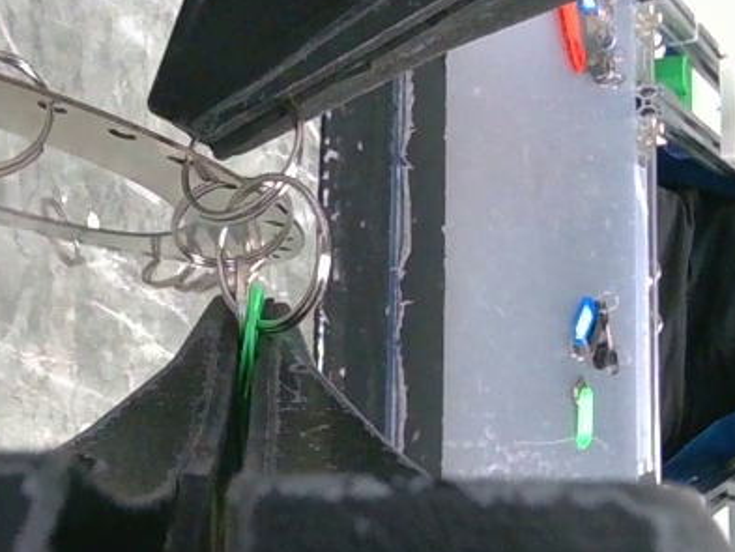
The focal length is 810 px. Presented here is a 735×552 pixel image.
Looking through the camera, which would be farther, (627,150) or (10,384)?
(627,150)

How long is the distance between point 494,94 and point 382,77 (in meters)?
0.454

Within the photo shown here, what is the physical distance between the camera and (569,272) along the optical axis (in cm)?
66.7

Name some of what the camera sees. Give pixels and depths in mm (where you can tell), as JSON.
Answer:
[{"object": "green-headed key", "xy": [253, 313], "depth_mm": 128}, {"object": "split ring", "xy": [275, 249]}]

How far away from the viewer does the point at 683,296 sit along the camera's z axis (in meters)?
1.053

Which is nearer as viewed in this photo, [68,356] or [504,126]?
[68,356]

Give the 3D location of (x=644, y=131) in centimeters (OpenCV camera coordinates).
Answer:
(27.9, -14.8, 84.0)

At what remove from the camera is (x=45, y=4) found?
27.1cm

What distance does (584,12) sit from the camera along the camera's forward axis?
0.700 m

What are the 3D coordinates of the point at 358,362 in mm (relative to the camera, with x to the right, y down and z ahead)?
(-6, 44, 426)

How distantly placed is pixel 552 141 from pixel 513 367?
18.5 cm

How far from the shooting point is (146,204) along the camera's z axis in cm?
31.1

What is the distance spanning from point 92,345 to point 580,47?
0.531 meters

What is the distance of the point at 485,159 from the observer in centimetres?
54.7

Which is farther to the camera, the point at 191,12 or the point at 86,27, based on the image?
the point at 86,27

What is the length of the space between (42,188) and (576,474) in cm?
52.4

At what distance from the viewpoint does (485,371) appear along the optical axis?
0.543 m

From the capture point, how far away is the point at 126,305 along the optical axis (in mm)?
303
